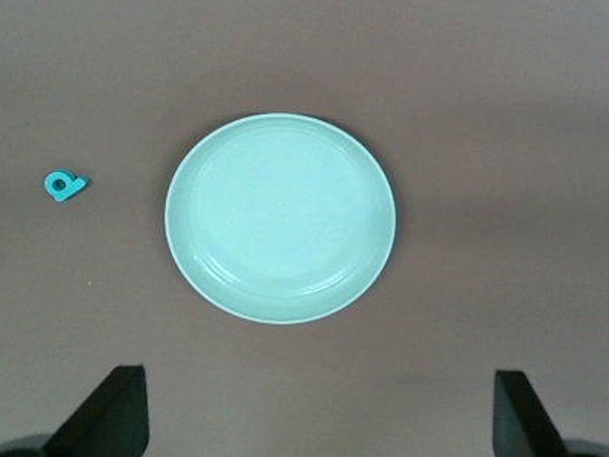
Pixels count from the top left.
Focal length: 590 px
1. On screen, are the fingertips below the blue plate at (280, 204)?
Yes.
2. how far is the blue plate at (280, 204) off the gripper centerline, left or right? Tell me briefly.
Best guess: 6.0 centimeters left.
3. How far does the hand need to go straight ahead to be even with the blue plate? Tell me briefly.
36.5 centimeters from the fingertips.
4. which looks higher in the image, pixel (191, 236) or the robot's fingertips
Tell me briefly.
Pixel (191, 236) is higher in the image.
